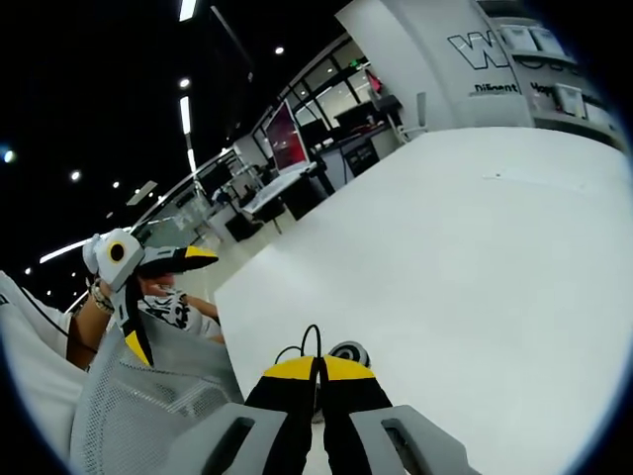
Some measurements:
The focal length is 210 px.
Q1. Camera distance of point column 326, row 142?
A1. 226.8cm

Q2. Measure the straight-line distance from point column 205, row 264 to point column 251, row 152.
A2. 489.6cm

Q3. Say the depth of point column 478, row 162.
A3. 37.4cm

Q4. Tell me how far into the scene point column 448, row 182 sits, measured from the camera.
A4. 37.3cm

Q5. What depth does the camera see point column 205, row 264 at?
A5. 24.6cm

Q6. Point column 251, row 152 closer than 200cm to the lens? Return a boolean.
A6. False

